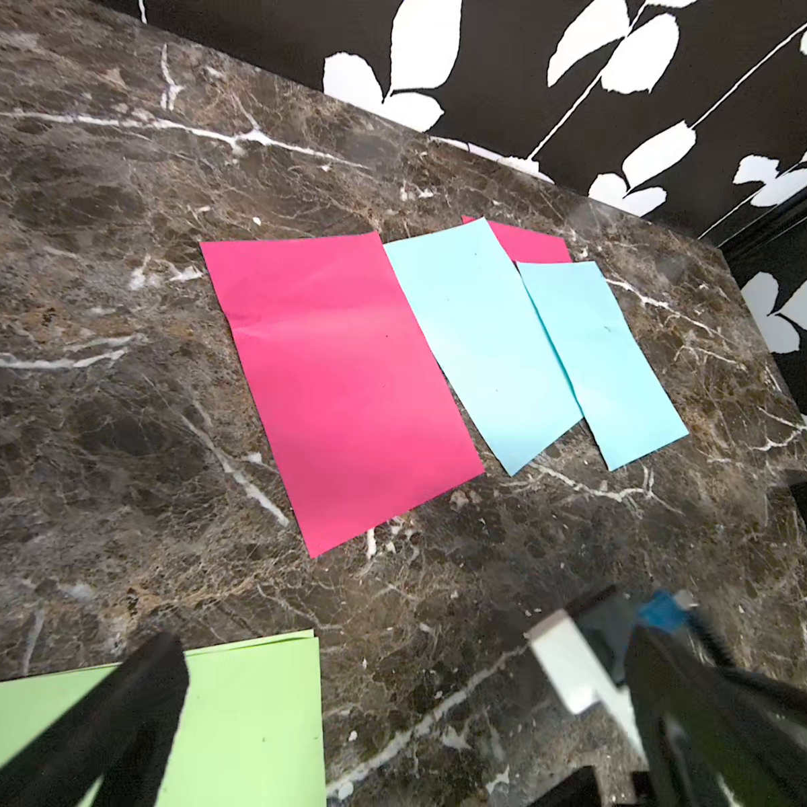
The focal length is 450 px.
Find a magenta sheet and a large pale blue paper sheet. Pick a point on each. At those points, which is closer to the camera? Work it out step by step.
Magenta sheet: at (369, 438), depth ≈ 30.9 cm
Large pale blue paper sheet: at (454, 270), depth ≈ 42.2 cm
Comparison: 30.9 < 42.2
Answer: magenta sheet
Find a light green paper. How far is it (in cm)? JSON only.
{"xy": [248, 738], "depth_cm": 21.4}
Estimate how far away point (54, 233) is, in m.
0.269
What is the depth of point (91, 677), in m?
0.197
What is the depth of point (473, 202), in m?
0.484
